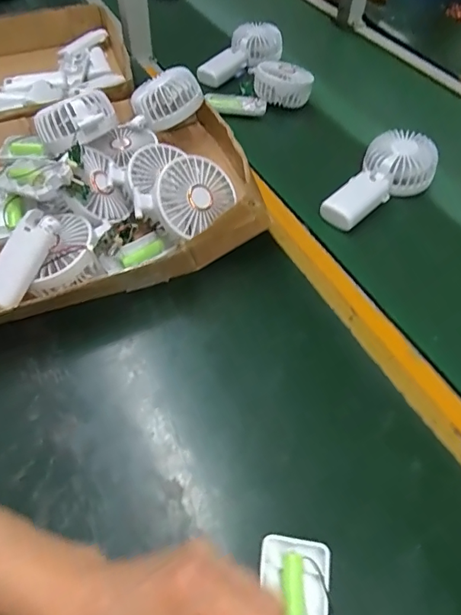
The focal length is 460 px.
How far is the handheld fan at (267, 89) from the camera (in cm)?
69.0
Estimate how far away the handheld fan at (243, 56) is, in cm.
75.8
